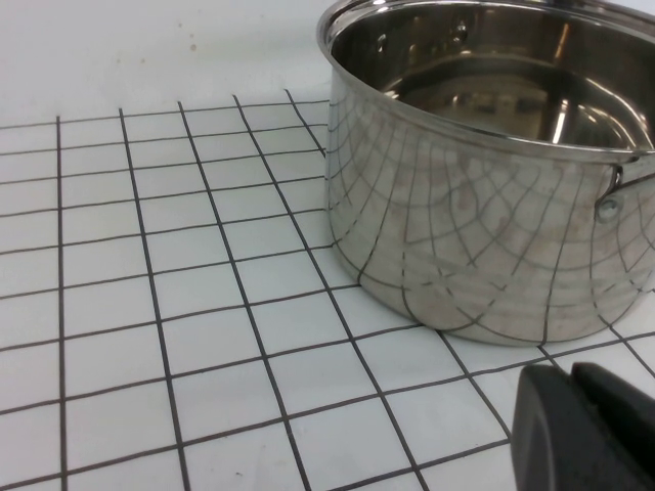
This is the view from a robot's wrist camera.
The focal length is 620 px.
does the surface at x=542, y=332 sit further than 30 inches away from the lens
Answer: No
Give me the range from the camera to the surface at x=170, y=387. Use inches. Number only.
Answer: 12.3
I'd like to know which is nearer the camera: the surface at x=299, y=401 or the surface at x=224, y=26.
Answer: surface at x=299, y=401
